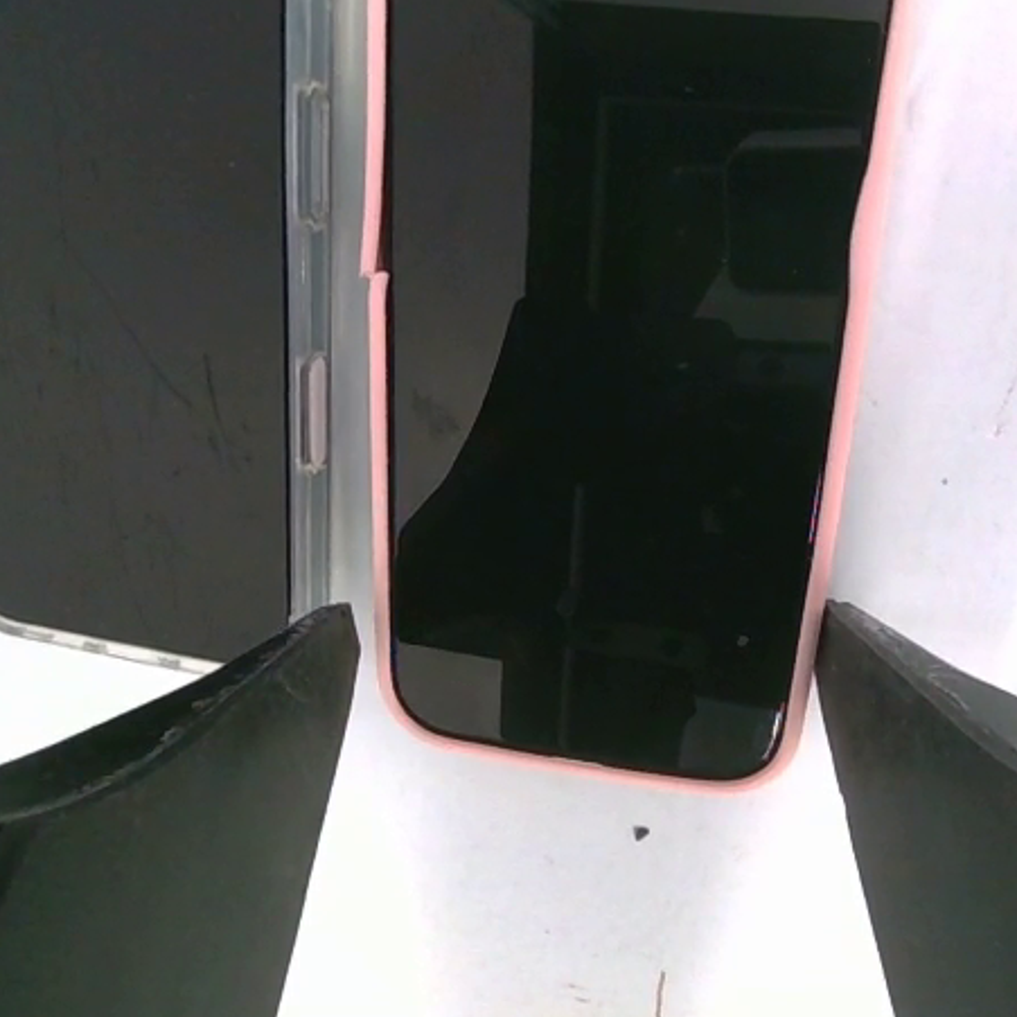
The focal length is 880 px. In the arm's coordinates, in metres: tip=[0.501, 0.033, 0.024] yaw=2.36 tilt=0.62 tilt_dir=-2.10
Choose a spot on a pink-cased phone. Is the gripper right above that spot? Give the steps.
Pink-cased phone: pixel (600, 411)
Spot straight below the gripper: (585, 612)
Error right in the image ≈ 0.004 m
Error up in the image ≈ 0.036 m
Image right, in the arm's axes = (cos(yaw), sin(yaw)) = (cos(2.36), sin(2.36)) = (-0.710, 0.704)
Image up, in the arm's axes = (-sin(yaw), cos(yaw)) = (-0.704, -0.710)
Move = error right × image right + error up × image up = 0.004 × (-0.710, 0.704) + 0.036 × (-0.704, -0.710) = (-0.028, -0.023) m
New position = tip + move = (0.501, 0.033) + (-0.028, -0.023) = (0.473, 0.010) m
Distance to move = √((-0.028)² + (-0.023)²) = 0.036 m
Lined up (within 0.02 m)? 0.036 ≥ 0.02, so no
